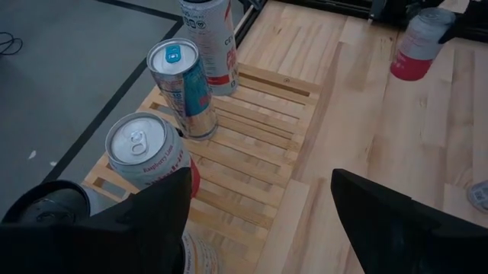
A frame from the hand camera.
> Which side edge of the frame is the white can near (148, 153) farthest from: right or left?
right
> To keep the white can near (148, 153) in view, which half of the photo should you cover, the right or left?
right
